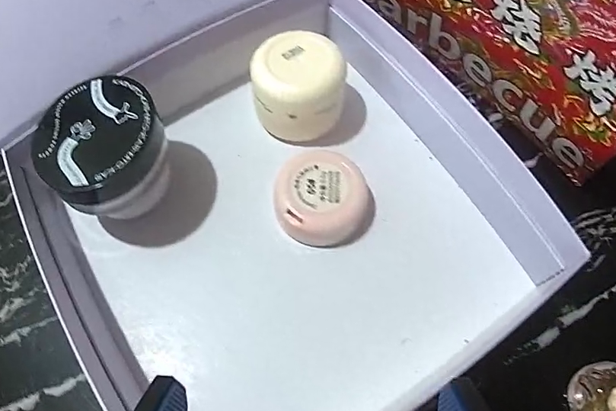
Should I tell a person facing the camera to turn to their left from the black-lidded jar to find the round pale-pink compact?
Yes
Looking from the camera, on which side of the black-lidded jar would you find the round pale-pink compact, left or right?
Right
